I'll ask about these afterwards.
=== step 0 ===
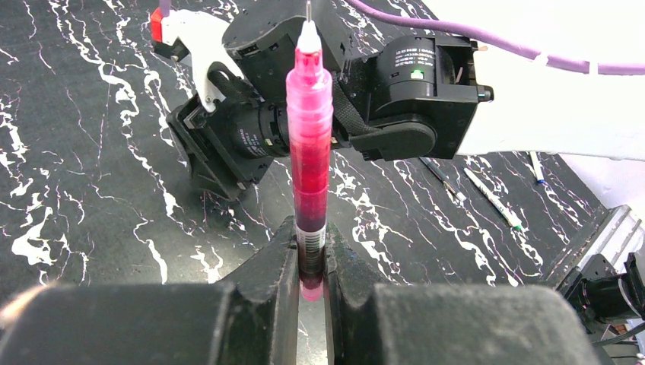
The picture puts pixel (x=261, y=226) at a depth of 39.1 centimetres.
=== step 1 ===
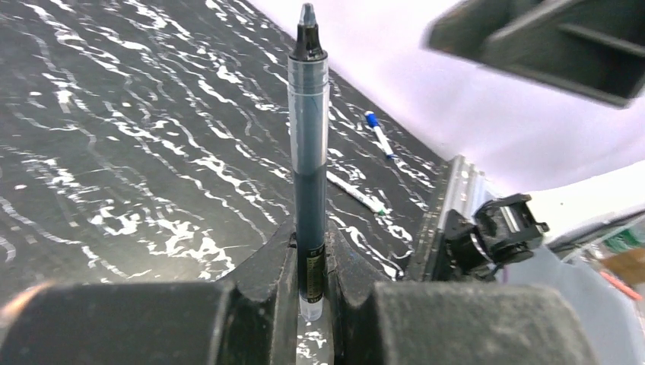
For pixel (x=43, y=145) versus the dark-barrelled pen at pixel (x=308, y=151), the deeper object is pixel (x=43, y=145).
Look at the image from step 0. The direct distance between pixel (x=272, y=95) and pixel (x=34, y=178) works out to 28.2 centimetres.
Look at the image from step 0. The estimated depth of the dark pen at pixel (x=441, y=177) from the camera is 52.9 centimetres.
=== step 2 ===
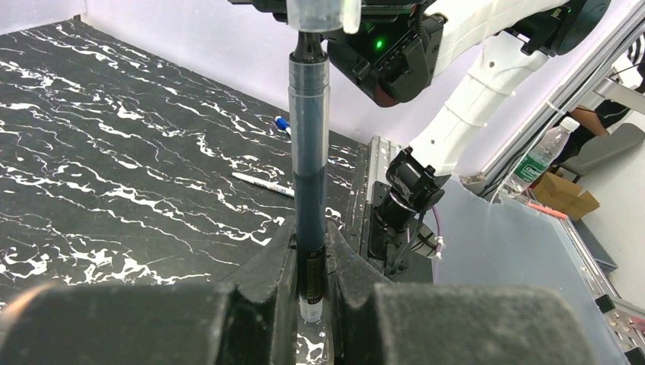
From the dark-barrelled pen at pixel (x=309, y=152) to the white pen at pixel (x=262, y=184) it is 46.9 centimetres.
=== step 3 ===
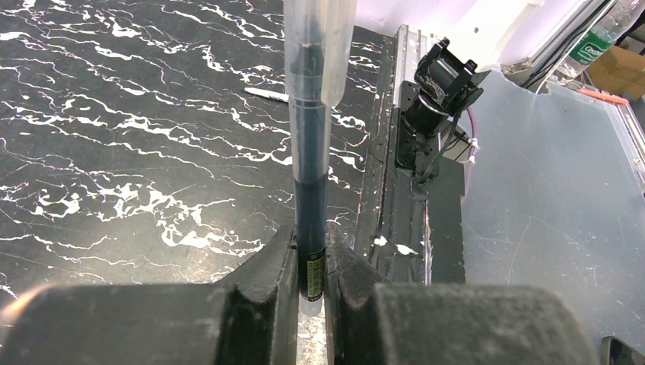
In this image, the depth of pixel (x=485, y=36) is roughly 39.4 centimetres.
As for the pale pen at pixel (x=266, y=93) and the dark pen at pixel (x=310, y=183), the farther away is the pale pen.
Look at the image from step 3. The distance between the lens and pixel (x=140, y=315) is 3.2 centimetres.
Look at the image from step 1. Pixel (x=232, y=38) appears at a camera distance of 60.5 centimetres.
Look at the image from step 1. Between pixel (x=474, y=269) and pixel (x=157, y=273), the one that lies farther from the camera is pixel (x=474, y=269).
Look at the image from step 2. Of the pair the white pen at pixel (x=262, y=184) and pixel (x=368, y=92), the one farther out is the white pen at pixel (x=262, y=184).
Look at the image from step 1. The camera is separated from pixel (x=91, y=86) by 41.0 centimetres.
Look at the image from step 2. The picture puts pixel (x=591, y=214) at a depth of 240.5 centimetres.
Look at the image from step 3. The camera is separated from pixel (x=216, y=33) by 55.3 centimetres.
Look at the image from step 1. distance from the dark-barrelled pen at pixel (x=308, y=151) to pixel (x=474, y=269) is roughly 52.7 centimetres
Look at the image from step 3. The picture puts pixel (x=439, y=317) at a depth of 3.2 centimetres.
